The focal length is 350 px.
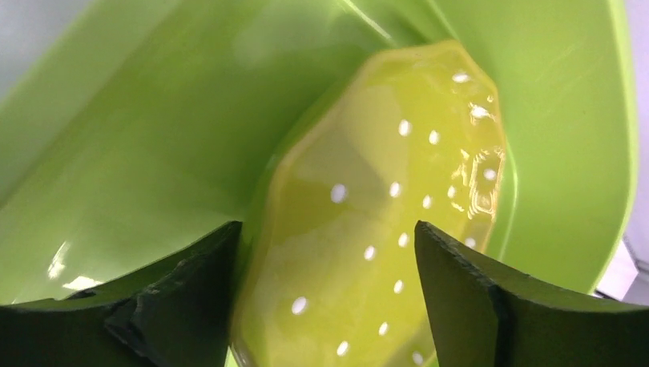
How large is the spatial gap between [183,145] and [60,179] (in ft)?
0.14

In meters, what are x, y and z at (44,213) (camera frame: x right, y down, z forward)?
(-0.099, 0.011, 0.124)

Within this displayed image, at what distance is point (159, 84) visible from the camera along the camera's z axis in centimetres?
12.8

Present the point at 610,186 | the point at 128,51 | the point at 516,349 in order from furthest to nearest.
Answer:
the point at 610,186
the point at 128,51
the point at 516,349

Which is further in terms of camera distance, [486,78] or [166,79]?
[486,78]

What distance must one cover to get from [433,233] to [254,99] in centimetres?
9.2

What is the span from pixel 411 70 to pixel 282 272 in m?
0.10

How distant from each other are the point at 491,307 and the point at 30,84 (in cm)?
14.8

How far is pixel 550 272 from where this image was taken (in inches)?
8.95

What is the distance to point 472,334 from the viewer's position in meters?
0.09

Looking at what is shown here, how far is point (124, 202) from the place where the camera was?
136 millimetres

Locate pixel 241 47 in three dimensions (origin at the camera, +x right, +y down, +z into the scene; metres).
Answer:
(-0.032, -0.053, 0.137)

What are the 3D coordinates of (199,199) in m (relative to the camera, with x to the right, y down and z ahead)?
(-0.054, 0.007, 0.152)

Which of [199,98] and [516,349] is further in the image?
[199,98]

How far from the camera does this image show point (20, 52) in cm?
11.0

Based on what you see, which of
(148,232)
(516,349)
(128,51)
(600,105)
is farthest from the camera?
(600,105)

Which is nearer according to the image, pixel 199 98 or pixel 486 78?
pixel 199 98

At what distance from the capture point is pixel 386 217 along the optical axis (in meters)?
0.17

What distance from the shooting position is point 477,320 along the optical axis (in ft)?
0.28

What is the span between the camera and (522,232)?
244 millimetres

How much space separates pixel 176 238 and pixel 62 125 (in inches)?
2.36

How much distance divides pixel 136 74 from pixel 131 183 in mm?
41

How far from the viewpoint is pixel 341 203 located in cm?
15.5
